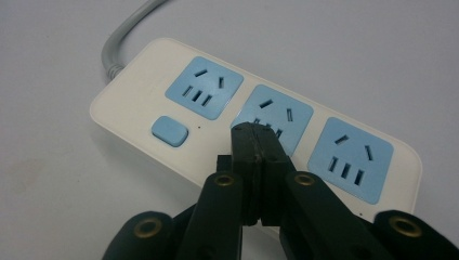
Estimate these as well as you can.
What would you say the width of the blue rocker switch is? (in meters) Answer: Somewhere near 0.012 meters.
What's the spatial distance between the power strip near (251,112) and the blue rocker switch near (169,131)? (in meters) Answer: Around 0.044 meters, point to point.
